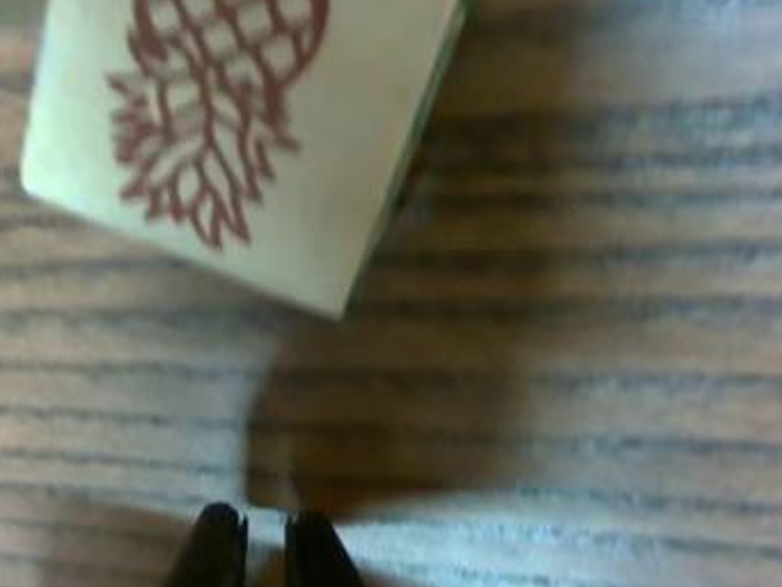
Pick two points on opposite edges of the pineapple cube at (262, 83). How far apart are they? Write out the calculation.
Actual span ≈ 3.0 cm
Endpoints: (45, 11), (417, 135)
Span in the image = sqrt((417 - 45)^2 + (135 - 11)^2) = 392 px
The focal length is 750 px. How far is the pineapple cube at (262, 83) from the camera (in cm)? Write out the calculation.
Depth = focal length * actual span / span in the image = 750 * 3.0 / 392 = 5.7 cm
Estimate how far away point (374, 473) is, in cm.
9.8
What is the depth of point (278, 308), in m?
0.094
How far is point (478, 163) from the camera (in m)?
0.083
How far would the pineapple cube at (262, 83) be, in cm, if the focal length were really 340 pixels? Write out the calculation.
Depth = focal length * actual span / span in the image = 340 * 3.0 / 392 = 2.6 cm
